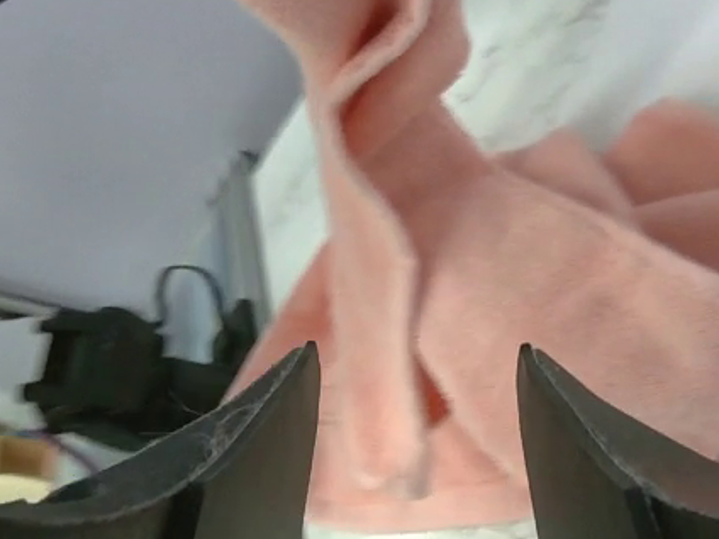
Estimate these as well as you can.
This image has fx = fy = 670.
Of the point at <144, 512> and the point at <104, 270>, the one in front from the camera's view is the point at <144, 512>.
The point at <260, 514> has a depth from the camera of 9.4 centimetres.
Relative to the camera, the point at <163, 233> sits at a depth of 80.6 centimetres.
